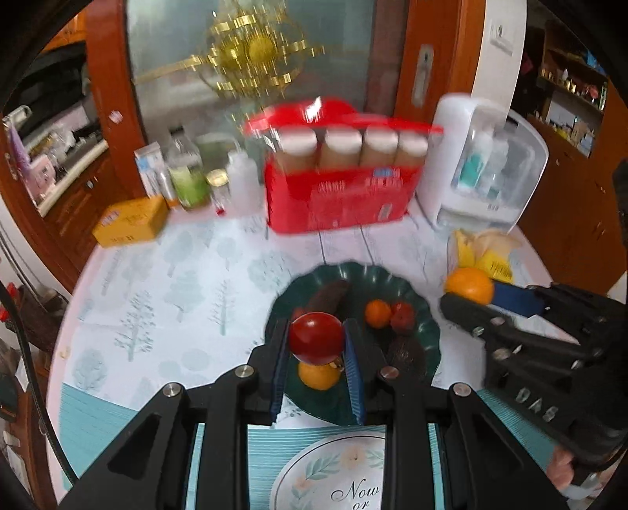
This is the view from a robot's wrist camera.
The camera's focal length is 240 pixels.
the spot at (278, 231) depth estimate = 0.438 metres
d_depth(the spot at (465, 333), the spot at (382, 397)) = 0.258 metres
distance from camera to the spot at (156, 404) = 0.053 metres
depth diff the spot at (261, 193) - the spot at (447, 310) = 0.360 metres
